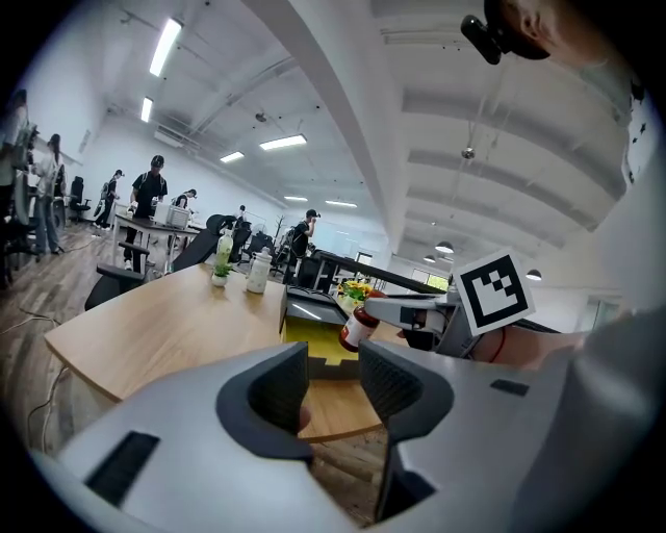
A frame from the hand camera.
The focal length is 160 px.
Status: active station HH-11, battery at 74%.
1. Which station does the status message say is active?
Station HH-11
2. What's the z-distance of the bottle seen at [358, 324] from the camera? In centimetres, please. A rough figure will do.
Roughly 22 centimeters.
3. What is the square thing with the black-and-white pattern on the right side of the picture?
It is a printed marker tag, with a blocky black-and-white pattern, attached to a gripper.
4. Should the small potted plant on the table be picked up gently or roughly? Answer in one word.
Gently
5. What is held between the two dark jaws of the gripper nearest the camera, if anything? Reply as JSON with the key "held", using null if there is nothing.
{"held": null}
